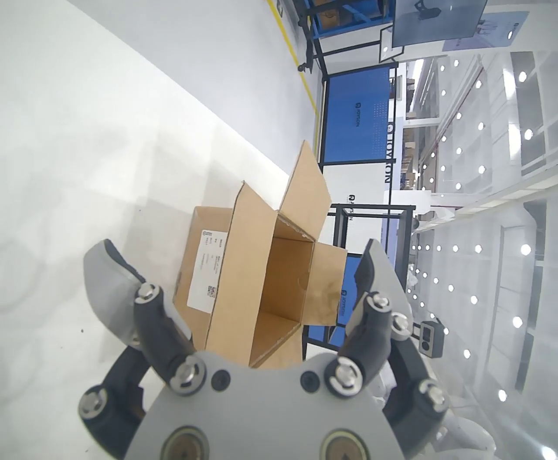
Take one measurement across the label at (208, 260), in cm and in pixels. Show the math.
Actual size ≈ 12.9 cm
Edge pixels: (199, 309), (215, 231)
Size in pixels = √((215 - 199)² + (309 - 231)²) = 80 px
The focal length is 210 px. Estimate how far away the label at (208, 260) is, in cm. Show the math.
Depth = focal length · actual size / size in pixels = 210 · 12.9 / 80 = 33.9 cm
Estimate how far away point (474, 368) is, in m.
3.601
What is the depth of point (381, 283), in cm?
9.4
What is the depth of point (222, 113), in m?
1.329
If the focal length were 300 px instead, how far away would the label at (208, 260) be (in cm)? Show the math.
Depth = focal length · actual size / size in pixels = 300 · 12.9 / 80 = 48.4 cm
